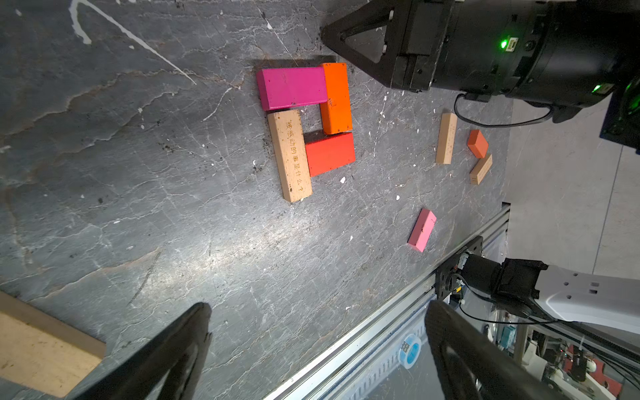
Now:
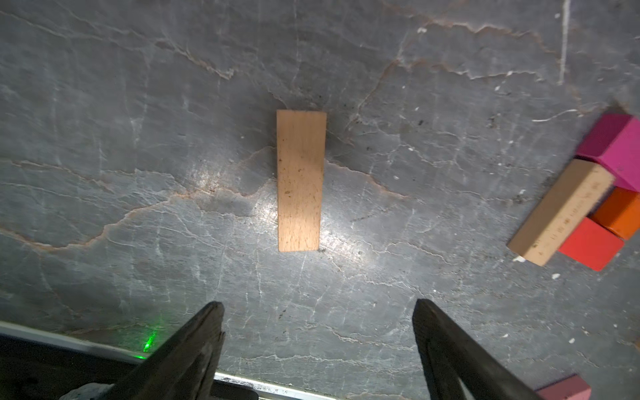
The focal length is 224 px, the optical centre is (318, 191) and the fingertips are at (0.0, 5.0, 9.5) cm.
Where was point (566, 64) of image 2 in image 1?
[183, 69]
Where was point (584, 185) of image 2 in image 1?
[280, 131]
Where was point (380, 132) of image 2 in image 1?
[68, 237]
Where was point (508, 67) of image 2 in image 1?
[133, 108]
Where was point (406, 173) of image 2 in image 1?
[136, 237]
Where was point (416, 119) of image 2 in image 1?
[92, 202]
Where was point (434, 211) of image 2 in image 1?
[196, 234]
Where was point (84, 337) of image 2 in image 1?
out of view
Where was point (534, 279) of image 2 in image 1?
[330, 195]
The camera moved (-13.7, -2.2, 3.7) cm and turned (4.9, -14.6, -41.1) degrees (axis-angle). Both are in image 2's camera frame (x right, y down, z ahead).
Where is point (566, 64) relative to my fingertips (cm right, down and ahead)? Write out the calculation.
Match in image 1: (183, 69)
Lens distortion: small
Corrected for the turn = (183, 69) rotated by (-4.9, 14.6, 41.1) degrees = (343, 65)
Disparity in x = 343 - 566 = -223 px
Pixels from centre = 343 - 318 = 25 px
Depth = (focal length * move right - pixels from centre * move ahead) / disparity = (224 * (-13.7) - 25 * 3.7) / (-223) = (-3068.8 - 92.5) / (-223) = -3161.3 / (-223) = 14.2 cm
Right of the camera ~ 15.8 cm
Down from the camera ~ -7.5 cm
From the fingertips = (right, down, depth) - fingertips = (15.8, -7.5, 14.2) - (0.0, 5.0, 9.5) = (15.8, -12.5, 4.7) cm
Between the fingers? no
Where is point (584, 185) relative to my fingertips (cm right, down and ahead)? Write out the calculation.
Match in image 1: (280, 131)
Lens distortion: small
Corrected for the turn = (280, 131) rotated by (-4.9, 14.6, 41.1) degrees = (375, 159)
Disparity in x = 375 - 584 = -209 px
Pixels from centre = 375 - 318 = 57 px
Depth = (focal length * move right - pixels from centre * move ahead) / disparity = (224 * (-13.7) - 57 * 3.7) / (-209) = (-3068.8 - 210.9) / (-209) = -3279.7 / (-209) = 15.7 cm
Right of the camera = (x - centre x) * depth / focal length = (584 - 318) * 15.7 / 224 = 18.6 cm
Down from the camera = (y - centre y) * depth / focal length = (185 - 191) * 15.7 / 224 = -0.4 cm
From the fingertips = (right, down, depth) - fingertips = (18.6, -0.4, 15.7) - (0.0, 5.0, 9.5) = (18.6, -5.4, 6.2) cm
Between the fingers? no
